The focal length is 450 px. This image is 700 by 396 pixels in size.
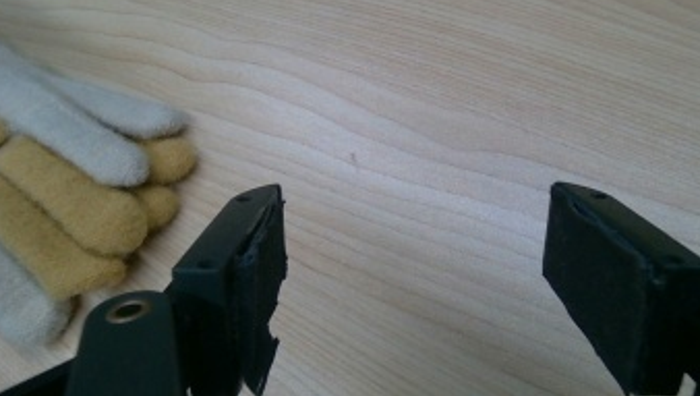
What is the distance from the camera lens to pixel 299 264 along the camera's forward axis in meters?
0.17

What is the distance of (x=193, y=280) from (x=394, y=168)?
0.400 feet

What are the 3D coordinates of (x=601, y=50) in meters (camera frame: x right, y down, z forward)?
(0.109, -0.064, 0.186)

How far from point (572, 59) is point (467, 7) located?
0.183 ft

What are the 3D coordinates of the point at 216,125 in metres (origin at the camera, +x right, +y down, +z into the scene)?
(-0.060, -0.033, 0.206)

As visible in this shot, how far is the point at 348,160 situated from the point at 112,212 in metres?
0.09

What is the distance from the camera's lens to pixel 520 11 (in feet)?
0.67

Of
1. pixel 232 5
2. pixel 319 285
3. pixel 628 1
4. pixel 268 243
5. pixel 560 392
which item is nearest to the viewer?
pixel 268 243

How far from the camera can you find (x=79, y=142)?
17.7 cm

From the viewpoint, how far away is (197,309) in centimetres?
7.0

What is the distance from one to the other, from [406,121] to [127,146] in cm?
11.3

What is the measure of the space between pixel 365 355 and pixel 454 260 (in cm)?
4.5

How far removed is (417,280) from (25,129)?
160 mm

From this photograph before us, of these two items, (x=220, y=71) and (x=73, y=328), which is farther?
(x=220, y=71)

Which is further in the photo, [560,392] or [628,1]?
[628,1]

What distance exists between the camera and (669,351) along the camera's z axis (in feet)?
0.22

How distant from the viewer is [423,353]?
15.1 cm

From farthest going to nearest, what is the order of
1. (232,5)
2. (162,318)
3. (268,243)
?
(232,5), (268,243), (162,318)

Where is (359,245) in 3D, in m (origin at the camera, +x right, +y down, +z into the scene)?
(0.004, 0.018, 0.170)

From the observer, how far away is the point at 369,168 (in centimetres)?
18.3

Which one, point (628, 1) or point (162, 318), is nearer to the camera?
point (162, 318)

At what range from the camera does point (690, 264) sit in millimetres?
63

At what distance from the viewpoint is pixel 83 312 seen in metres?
0.18
